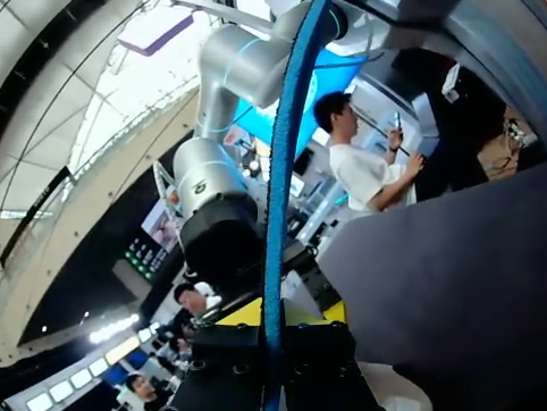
From the camera, how far is the spot at 437,48, in inches? Use a full sentence. The spot at 437,48 has a depth from the camera of 15.3 in.
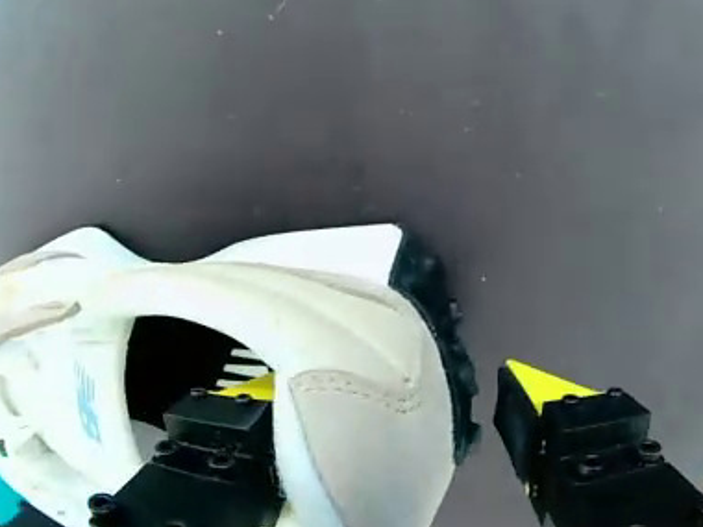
From the camera, how far is the spot at 615,230, in inches? Use a full sentence. The spot at 615,230 has a depth from the camera of 5.8 in.
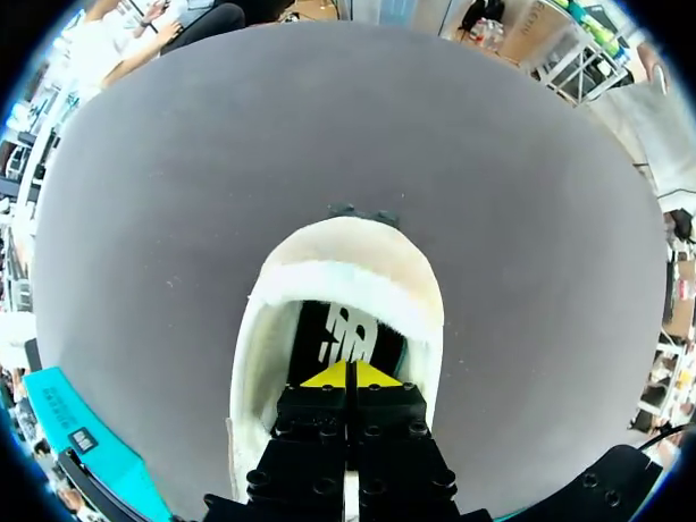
From the camera, how far is the spot at 198,114, in inches? Use a full sentence. The spot at 198,114 has a depth from the camera of 7.2 in.
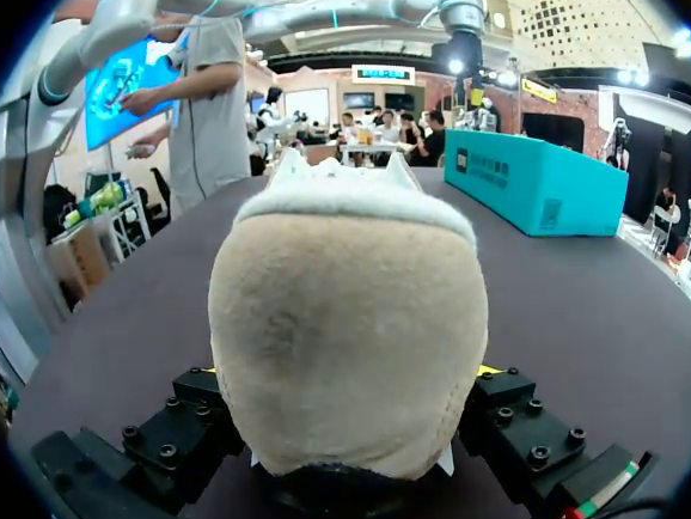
From the camera, how far is the spot at 330,86, in inches? Use a full sentence. The spot at 330,86 has a depth from the camera of 210.0 in.
